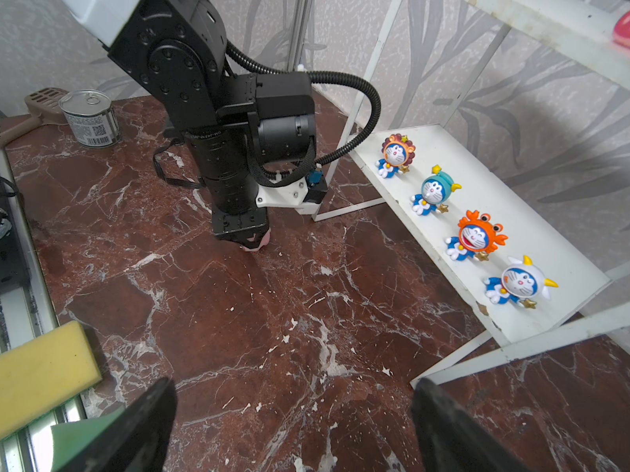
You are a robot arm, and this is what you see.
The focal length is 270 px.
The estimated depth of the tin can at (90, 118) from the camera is 16.3 inches.
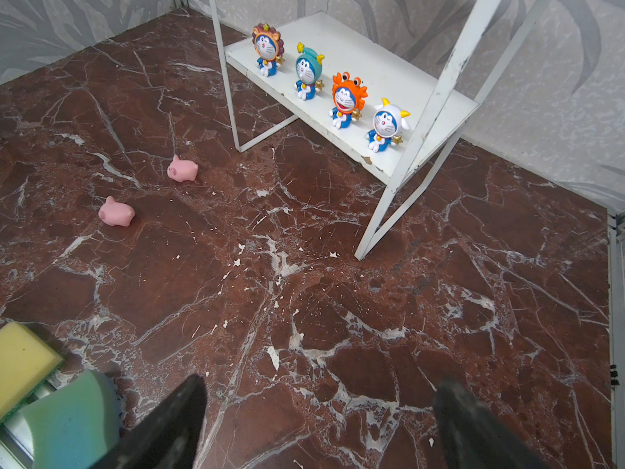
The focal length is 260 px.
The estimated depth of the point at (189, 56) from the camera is 24.6 inches.
